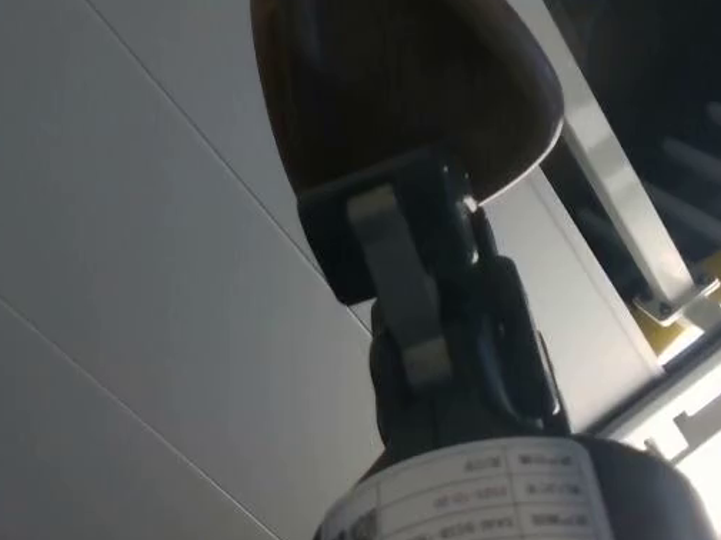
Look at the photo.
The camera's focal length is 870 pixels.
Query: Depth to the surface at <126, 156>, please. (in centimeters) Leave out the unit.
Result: 130.9
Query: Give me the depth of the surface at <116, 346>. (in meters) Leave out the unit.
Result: 1.421
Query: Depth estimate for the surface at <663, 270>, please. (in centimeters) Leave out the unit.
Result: 208.7
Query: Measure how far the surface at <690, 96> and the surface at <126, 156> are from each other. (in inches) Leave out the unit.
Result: 73.4
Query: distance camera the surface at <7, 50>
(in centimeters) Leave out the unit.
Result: 120.3
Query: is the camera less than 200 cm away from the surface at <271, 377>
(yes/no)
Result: Yes.
